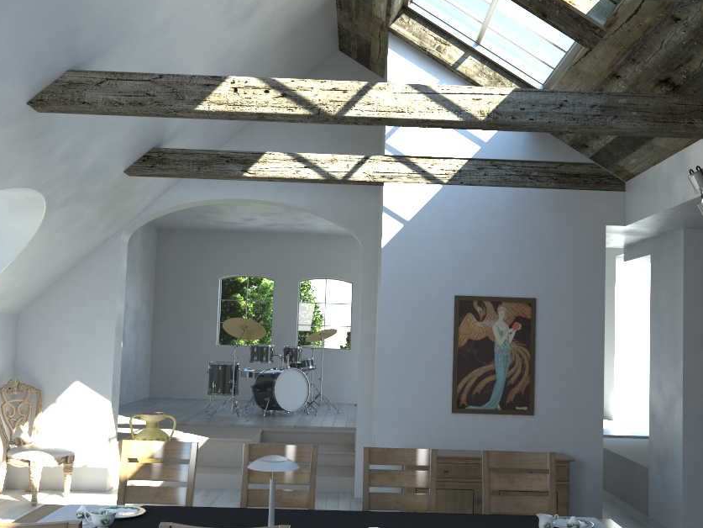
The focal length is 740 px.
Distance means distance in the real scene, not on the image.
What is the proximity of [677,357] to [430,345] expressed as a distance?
2.29m

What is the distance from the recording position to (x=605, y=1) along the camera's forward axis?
476 centimetres

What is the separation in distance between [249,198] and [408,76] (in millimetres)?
2245

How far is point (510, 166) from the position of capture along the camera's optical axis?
6797mm

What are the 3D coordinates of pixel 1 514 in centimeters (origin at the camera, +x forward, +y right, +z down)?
(669, -312, 224)

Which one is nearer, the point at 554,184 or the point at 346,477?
the point at 554,184

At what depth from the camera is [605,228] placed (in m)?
6.72

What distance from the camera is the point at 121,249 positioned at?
8063 millimetres

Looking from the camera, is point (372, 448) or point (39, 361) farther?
point (39, 361)

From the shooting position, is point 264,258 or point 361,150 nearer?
point 361,150

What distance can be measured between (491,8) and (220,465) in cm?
565

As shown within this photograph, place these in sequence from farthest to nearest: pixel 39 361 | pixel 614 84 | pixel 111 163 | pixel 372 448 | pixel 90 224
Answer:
pixel 39 361 → pixel 90 224 → pixel 111 163 → pixel 614 84 → pixel 372 448

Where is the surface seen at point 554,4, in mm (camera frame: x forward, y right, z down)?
(4863, 1326, -1688)

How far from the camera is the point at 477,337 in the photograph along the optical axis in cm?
663

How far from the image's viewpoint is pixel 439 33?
22.3 ft

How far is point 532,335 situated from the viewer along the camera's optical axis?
662 cm

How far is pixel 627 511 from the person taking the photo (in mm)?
7408

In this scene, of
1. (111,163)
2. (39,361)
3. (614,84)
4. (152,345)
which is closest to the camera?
(614,84)

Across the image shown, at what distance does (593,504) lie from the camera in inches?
255

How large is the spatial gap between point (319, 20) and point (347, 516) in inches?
191

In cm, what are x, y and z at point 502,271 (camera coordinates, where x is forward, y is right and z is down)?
(669, 137, 7)

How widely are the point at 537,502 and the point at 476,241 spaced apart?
2741 millimetres

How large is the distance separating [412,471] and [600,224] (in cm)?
328
